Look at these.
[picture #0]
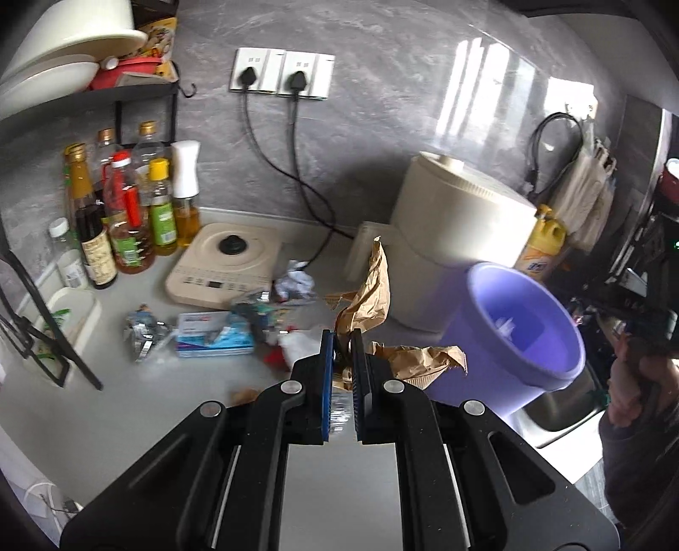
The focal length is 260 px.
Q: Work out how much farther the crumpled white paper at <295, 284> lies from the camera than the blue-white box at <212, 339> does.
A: About 8.8 centimeters further away.
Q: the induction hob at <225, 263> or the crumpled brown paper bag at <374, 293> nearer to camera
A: Should be the crumpled brown paper bag.
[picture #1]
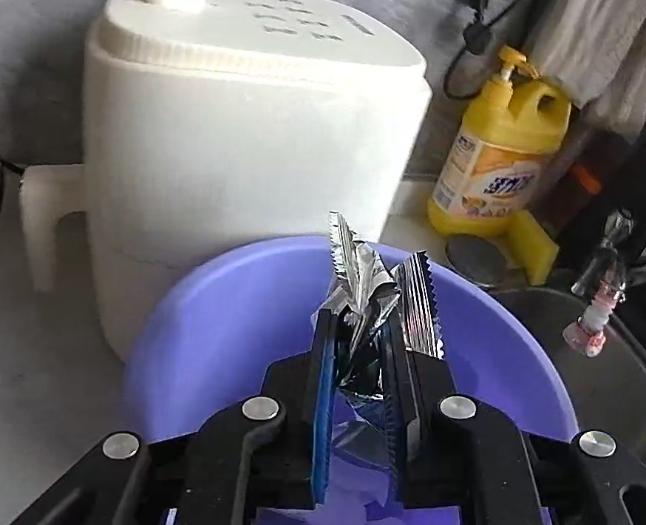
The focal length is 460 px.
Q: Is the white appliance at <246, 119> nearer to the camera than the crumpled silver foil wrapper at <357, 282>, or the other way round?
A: Should be the crumpled silver foil wrapper.
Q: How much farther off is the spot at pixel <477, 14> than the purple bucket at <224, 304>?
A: Looks like 18.1 centimeters.
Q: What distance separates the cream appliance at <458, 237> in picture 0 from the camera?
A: I'd estimate 31.0 centimeters.
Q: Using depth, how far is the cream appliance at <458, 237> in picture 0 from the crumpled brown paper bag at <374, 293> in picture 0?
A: About 22.9 centimeters, straight-line.
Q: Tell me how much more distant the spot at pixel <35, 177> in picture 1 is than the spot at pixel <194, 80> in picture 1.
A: by 9.4 centimeters
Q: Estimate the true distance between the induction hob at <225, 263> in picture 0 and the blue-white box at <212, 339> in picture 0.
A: Around 15.7 centimeters.
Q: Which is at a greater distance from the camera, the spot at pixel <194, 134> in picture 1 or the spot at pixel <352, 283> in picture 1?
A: The spot at pixel <194, 134> in picture 1 is further away.
